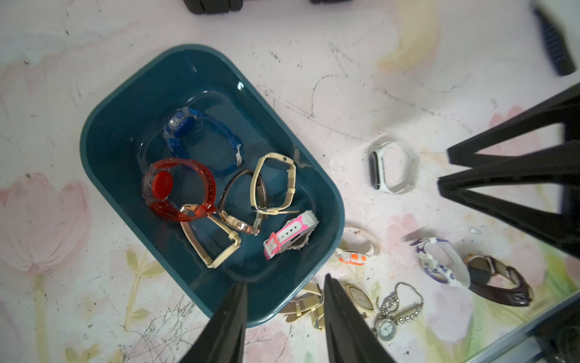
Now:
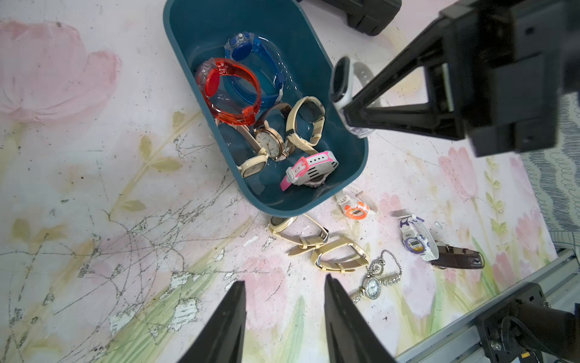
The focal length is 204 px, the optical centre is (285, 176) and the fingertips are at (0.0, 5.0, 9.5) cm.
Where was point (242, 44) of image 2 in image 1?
[180, 126]
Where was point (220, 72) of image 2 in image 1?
[166, 170]
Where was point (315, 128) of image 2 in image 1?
[289, 178]
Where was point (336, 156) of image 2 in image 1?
[316, 208]
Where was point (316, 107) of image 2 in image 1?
[280, 161]
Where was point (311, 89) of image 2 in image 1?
[273, 136]
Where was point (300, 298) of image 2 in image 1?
[307, 354]
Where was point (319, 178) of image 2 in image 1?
[301, 240]
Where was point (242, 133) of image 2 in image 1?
[210, 219]
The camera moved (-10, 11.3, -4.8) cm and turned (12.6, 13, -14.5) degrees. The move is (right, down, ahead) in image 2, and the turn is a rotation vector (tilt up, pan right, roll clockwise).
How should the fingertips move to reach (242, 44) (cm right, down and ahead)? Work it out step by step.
In image 1: (180, 126)
Lens distortion: small
With the camera's turn undone = (180, 126) rotated by (-12.6, -13, 14.5) degrees = (133, 134)
Shift in x = 133 − 242 = -109 px
Pixels from centre = 133 − 285 = -152 px
Depth = (focal length × move right − pixels from centre × move ahead) / shift = (204 × (-10) − (-152) × (-4.8)) / (-109) = (-2040 − 729.6) / (-109) = -2769.6 / (-109) = 25.4 cm
Right of the camera ≈ -5.4 cm
Down from the camera ≈ -15.4 cm
From the fingertips = (right, down, depth) − fingertips = (-5.4, -15.4, 25.4) − (0.0, 5.0, 9.5) = (-5.4, -20.4, 15.9) cm
Between the fingers? no
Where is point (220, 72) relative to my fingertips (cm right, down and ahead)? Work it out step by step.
In image 1: (166, 170)
Lens distortion: small
With the camera's turn undone = (166, 170) rotated by (-12.6, -13, 14.5) degrees = (94, 176)
Shift in x = 94 − 220 = -126 px
Pixels from centre = 94 − 285 = -191 px
Depth = (focal length × move right − pixels from centre × move ahead) / shift = (204 × (-10) − (-191) × (-4.8)) / (-126) = (-2040 − 916.8) / (-126) = -2956.8 / (-126) = 23.5 cm
Right of the camera ≈ -7.5 cm
Down from the camera ≈ -11.3 cm
From the fingertips = (right, down, depth) − fingertips = (-7.5, -11.3, 23.5) − (0.0, 5.0, 9.5) = (-7.5, -16.3, 14.0) cm
Between the fingers? no
